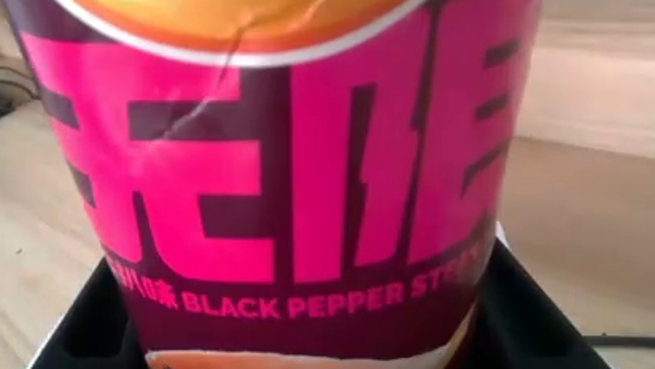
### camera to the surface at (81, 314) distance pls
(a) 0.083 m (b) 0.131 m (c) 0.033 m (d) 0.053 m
(a)

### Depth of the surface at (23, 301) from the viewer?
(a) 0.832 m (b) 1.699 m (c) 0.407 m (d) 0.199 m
(c)

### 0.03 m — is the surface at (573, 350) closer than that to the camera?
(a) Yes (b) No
(b)

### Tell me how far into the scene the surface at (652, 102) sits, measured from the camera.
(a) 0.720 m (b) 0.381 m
(b)

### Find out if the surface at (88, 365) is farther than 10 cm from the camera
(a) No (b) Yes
(a)

